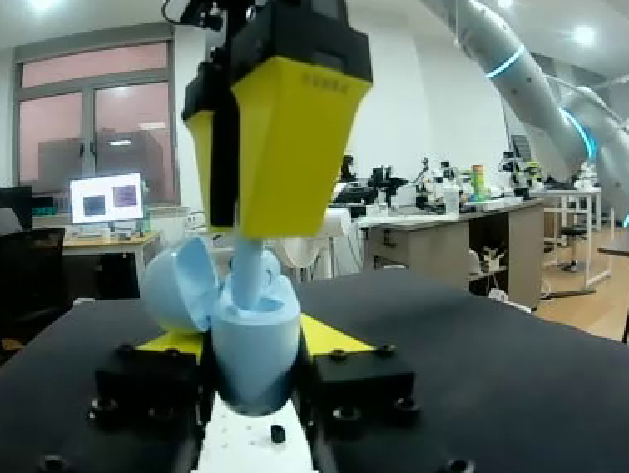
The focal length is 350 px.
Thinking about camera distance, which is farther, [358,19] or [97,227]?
[358,19]

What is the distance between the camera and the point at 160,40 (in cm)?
242.8

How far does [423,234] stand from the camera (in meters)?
1.57

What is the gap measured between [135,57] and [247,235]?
10.587 feet

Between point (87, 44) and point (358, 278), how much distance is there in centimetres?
305.7

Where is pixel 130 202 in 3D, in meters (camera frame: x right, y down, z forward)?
(-1.241, -0.209, 2.137)

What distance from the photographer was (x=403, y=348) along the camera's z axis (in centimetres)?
38.0

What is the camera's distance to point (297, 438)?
23.3 cm

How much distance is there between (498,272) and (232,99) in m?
2.01

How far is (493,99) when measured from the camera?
3316mm

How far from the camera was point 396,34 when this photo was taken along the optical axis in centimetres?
286.2

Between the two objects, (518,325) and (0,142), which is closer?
(518,325)

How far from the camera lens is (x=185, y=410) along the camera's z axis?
68mm

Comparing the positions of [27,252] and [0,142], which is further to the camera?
[0,142]

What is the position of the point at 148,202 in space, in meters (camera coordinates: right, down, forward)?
(-1.348, -0.258, 2.630)

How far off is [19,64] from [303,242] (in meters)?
3.25

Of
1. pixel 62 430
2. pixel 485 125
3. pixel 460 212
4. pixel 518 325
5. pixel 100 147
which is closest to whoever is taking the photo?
pixel 62 430

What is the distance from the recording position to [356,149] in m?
2.83

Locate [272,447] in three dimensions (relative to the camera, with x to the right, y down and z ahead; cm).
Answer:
(-2.4, 15.6, 22.3)

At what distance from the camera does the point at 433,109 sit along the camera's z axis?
3.10m

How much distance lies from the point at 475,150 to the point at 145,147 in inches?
123.96

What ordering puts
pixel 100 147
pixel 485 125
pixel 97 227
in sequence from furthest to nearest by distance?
pixel 485 125 > pixel 100 147 > pixel 97 227

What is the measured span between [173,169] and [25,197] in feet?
4.05
